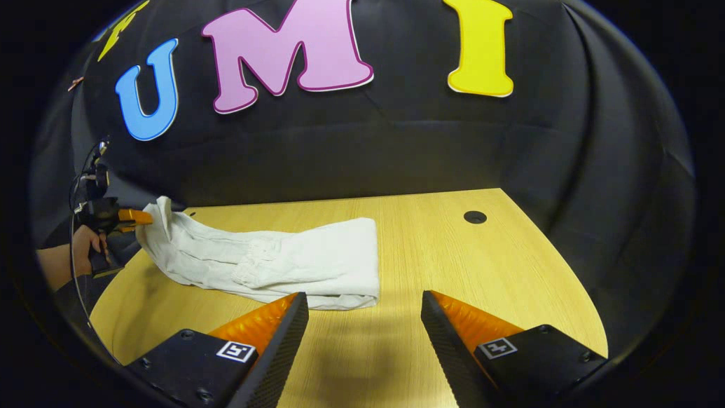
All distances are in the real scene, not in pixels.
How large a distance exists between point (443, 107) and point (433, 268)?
374mm

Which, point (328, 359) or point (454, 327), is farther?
point (328, 359)

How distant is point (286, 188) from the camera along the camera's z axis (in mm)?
588

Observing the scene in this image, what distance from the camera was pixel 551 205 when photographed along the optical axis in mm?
500

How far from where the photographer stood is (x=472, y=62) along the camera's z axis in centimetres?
34.3

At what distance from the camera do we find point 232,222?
0.582 metres

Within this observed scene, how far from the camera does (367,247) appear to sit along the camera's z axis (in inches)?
15.00

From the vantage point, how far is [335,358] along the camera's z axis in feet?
0.762

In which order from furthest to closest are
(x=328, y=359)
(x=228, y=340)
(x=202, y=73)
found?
(x=202, y=73) > (x=328, y=359) > (x=228, y=340)

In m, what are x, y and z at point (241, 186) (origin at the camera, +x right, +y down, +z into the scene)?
(-0.347, -0.056, 0.574)

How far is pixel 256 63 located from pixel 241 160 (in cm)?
28.0

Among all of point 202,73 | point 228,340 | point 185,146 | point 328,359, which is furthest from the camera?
point 185,146

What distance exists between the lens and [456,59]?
0.343 m

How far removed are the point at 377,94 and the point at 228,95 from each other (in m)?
0.331

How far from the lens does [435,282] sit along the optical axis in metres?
0.338

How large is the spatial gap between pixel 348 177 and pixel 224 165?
1.128 feet

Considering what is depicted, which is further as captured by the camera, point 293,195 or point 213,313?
point 293,195

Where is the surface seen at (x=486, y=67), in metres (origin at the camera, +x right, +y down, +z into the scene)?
(0.272, -0.334, 0.346)

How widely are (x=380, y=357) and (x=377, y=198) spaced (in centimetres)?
45.8

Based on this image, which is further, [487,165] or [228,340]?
[487,165]

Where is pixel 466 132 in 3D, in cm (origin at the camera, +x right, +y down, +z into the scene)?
(24.5, -18.9, 46.4)

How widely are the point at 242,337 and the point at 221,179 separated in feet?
1.994

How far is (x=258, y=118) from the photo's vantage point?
1.403 feet
